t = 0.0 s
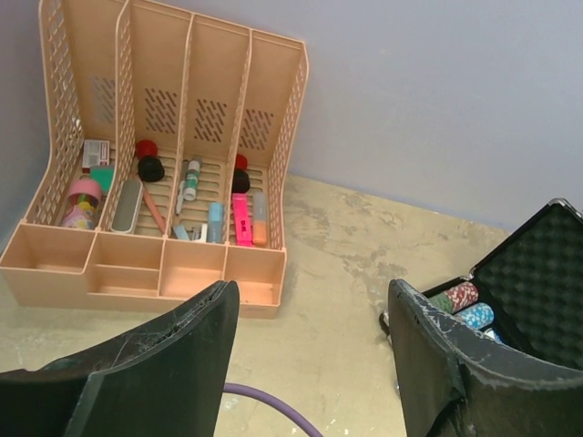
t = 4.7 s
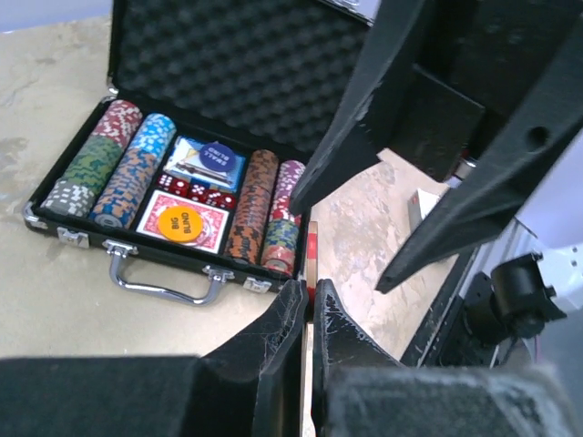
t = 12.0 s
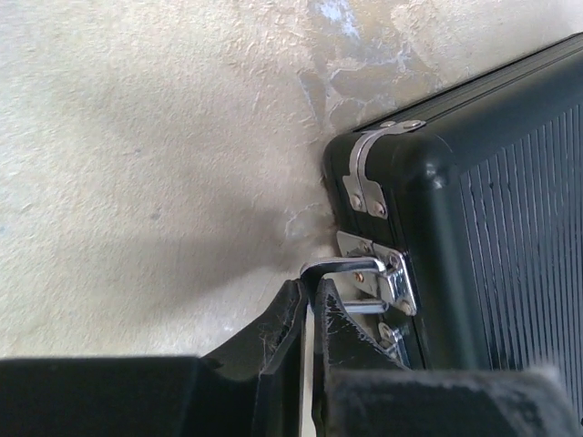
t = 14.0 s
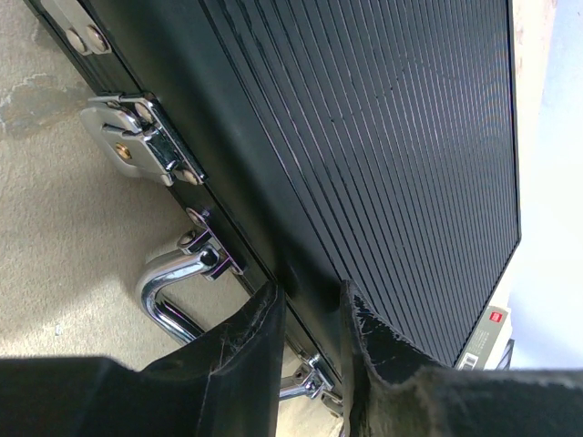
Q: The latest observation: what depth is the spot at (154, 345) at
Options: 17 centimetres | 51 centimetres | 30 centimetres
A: 17 centimetres
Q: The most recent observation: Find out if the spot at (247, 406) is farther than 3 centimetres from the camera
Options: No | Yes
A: Yes
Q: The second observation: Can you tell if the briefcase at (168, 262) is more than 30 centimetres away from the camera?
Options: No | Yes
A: Yes
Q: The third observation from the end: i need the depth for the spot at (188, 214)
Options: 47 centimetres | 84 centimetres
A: 47 centimetres
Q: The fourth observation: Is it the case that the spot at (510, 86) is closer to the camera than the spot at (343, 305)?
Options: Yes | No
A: No
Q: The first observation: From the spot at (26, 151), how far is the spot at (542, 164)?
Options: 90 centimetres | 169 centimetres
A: 90 centimetres
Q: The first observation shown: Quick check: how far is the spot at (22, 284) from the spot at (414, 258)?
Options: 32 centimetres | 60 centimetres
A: 60 centimetres
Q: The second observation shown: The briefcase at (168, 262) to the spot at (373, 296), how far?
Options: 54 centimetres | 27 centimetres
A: 27 centimetres
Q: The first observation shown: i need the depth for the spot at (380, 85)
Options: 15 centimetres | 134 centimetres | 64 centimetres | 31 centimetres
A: 64 centimetres
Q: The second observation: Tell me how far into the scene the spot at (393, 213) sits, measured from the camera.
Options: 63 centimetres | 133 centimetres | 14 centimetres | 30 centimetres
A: 63 centimetres
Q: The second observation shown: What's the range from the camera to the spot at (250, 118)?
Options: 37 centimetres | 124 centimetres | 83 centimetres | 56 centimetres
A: 56 centimetres
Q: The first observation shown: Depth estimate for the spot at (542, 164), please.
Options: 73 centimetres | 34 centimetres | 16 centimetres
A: 73 centimetres
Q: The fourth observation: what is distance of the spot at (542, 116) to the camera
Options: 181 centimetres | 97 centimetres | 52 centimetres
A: 52 centimetres
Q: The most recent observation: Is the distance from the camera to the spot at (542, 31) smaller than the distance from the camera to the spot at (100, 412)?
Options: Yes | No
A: No
